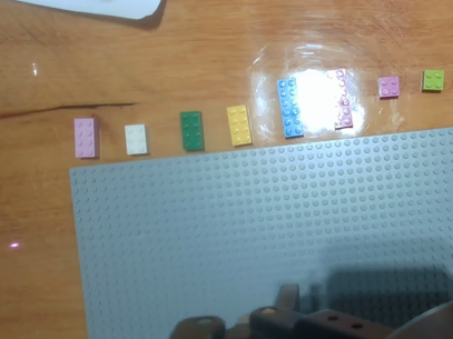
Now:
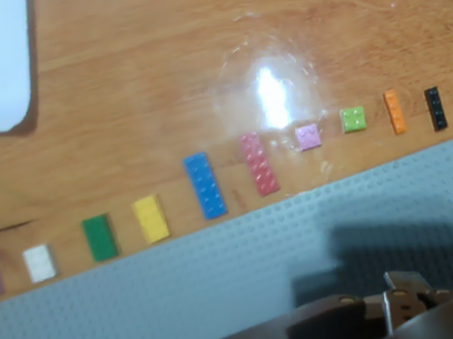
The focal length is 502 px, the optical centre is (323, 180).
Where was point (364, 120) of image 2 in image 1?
[442, 84]
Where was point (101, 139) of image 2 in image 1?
[212, 48]
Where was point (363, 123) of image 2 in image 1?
[440, 87]
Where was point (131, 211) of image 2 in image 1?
[224, 115]
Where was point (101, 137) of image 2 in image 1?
[212, 46]
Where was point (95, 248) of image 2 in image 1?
[185, 138]
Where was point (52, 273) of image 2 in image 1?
[144, 151]
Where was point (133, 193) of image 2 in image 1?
[227, 101]
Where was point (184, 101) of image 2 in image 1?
[289, 32]
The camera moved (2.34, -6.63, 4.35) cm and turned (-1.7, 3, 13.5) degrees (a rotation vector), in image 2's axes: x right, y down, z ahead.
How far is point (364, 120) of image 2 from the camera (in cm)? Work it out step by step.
Match in image 1: (442, 84)
Lens distortion: small
Corrected for the turn = (442, 84) rotated by (1.7, -3, -13.5) degrees = (388, 48)
Disparity in y = 48 - 120 = -72 px
Pixels from centre = 48 - 180 = -132 px
Depth = (focal length · move down - pixels from centre · move ahead) / disparity = (502 · (-6.63) - (-132) · 4.35) / (-72) = (-3328.26 - (-574.2)) / (-72) = -2754.06 / (-72) = 38.3 cm
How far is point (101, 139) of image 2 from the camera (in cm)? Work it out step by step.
Match in image 1: (212, 48)
Lens distortion: small
Corrected for the turn = (212, 48) rotated by (1.7, -3, -13.5) degrees = (153, 63)
Disparity in y = 63 - 139 = -76 px
Pixels from centre = 63 - 180 = -117 px
Depth = (focal length · move down - pixels from centre · move ahead) / disparity = (502 · (-6.63) - (-117) · 4.35) / (-76) = (-3328.26 - (-508.95)) / (-76) = -2819.31 / (-76) = 37.1 cm
